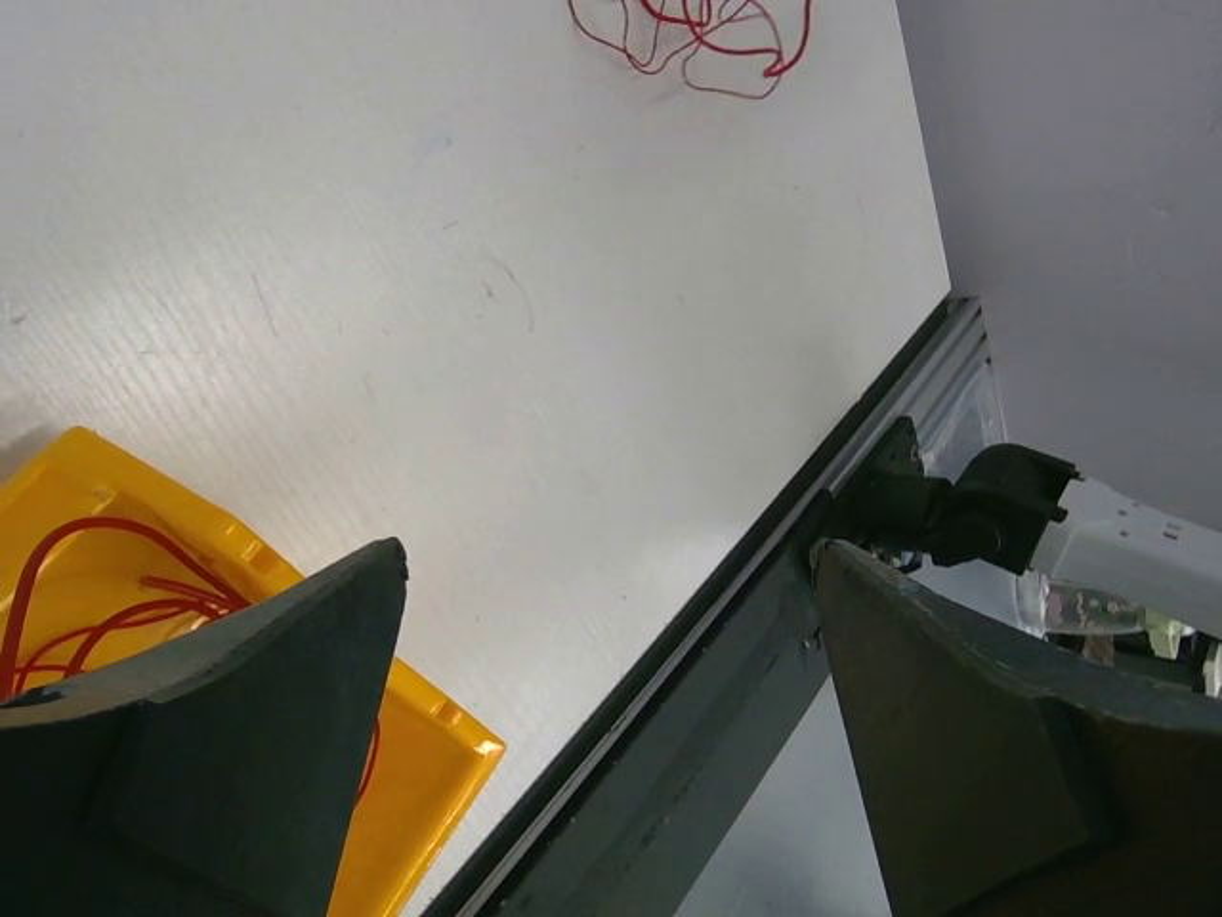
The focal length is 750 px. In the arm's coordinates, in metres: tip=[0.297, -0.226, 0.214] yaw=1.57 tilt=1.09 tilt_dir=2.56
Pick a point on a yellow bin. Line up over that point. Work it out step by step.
Yellow bin: at (440, 755)
Spot straight below the gripper: (246, 498)
Error right in the picture ≈ 0.043 m
Error up in the picture ≈ -0.095 m
Picture right, in the arm's axes = (cos(yaw), sin(yaw)) = (cos(1.57), sin(1.57)) = (0.001, 1.000)
Picture up, in the arm's axes = (-sin(yaw), cos(yaw)) = (-1.000, 0.001)
Move = error right × picture right + error up × picture up = 0.043 × (0.001, 1.000) + (-0.095) × (-1.000, 0.001) = (0.095, 0.043) m
Goal = tip + move = (0.297, -0.226) + (0.095, 0.043) = (0.392, -0.183) m
Distance to move = √(0.095² + 0.043²) = 0.104 m
Lined up before moving (within 0.02 m)? 0.104 ≥ 0.02, so no
